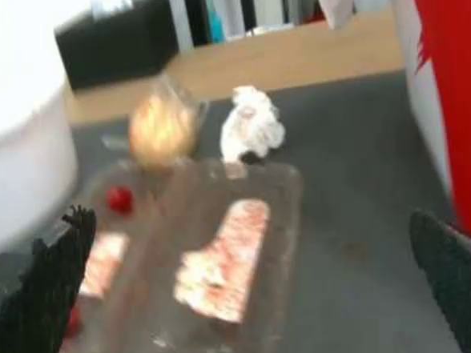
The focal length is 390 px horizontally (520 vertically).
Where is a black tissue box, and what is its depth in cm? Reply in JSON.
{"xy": [128, 43], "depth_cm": 75.9}
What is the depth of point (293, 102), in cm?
51.2
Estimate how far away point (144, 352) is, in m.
0.28
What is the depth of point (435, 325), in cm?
24.4
